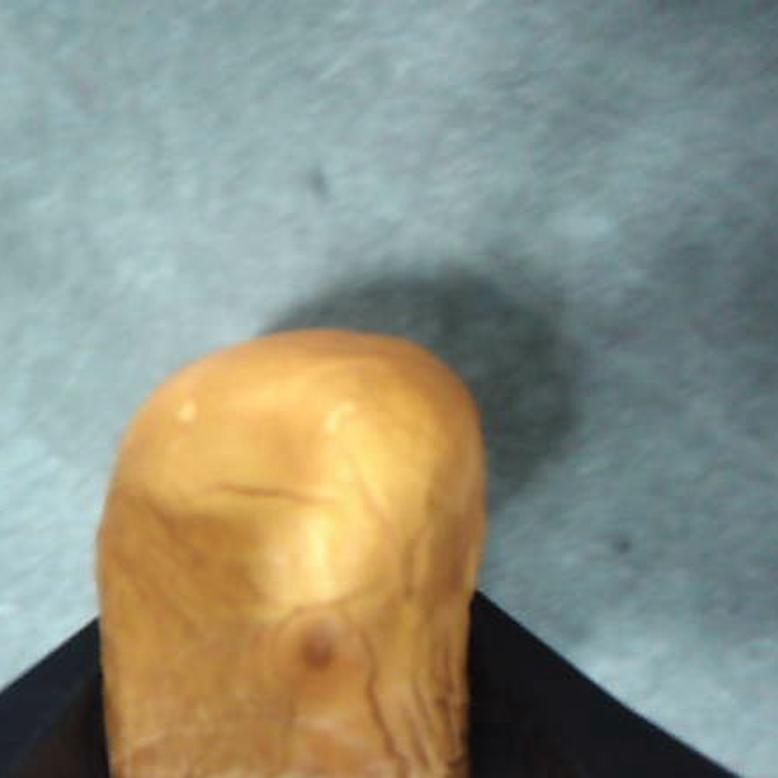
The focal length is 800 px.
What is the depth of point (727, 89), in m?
0.106
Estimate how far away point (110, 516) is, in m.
0.089
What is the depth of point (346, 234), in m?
0.121
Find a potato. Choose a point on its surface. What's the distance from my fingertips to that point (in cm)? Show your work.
Where the fingertips would meet: at (299, 614), depth ≈ 12.3 cm
Potato: at (296, 587), depth ≈ 8.0 cm
Ahead = object depth - fingertip depth = 8.0 - 12.3 = -4.3 cm
Right of the fingertips ≈ -0.1 cm
Down from the fingertips ≈ -1.3 cm
Total distance = sqrt(ahead^2 + right^2 + down^2) = sqrt((-4.3)^2 + (-0.1)^2 + (-1.3)^2) = 4.5 cm
